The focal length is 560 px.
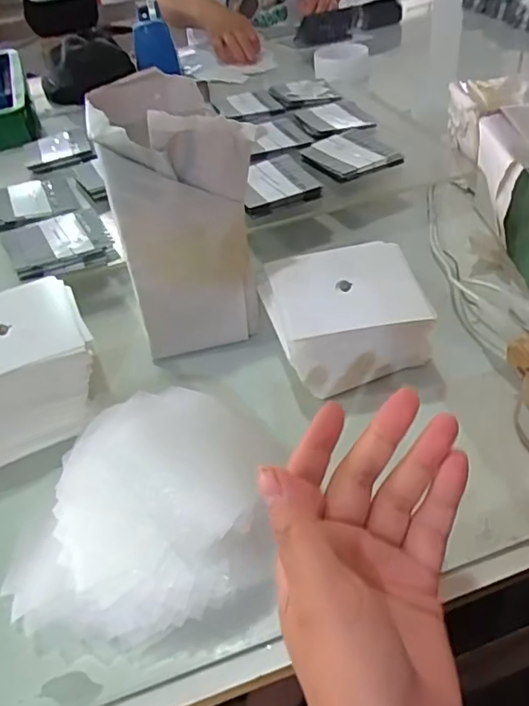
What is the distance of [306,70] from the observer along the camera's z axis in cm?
100.4

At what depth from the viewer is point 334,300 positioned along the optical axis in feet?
1.31

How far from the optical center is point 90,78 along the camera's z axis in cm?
100.8

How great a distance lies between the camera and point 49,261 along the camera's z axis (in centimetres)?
50.1

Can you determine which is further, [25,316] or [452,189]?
[452,189]

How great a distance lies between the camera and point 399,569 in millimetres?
258

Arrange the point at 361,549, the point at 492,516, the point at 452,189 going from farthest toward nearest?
the point at 452,189
the point at 492,516
the point at 361,549

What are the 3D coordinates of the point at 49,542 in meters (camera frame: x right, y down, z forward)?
(-0.128, 0.113, 0.334)

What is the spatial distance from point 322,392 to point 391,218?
0.27m

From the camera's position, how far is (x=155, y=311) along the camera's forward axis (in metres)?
0.44

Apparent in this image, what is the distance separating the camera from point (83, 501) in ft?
1.09

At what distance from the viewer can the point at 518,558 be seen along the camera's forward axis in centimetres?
32.6

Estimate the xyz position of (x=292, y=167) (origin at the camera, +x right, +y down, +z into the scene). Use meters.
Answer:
(0.029, -0.192, 0.580)

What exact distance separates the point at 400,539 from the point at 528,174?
0.34 meters

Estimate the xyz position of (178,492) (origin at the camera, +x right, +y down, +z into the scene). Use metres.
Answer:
(-0.048, 0.078, 0.315)

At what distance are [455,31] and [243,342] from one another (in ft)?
3.67

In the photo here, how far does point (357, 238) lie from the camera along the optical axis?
1.926 feet

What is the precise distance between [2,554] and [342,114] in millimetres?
592

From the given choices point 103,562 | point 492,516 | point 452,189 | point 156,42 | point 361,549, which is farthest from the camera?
point 156,42

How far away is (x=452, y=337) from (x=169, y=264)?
0.767 ft

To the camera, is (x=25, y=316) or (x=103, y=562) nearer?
(x=103, y=562)

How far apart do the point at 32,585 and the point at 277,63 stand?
0.98 meters

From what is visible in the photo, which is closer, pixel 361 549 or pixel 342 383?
pixel 361 549
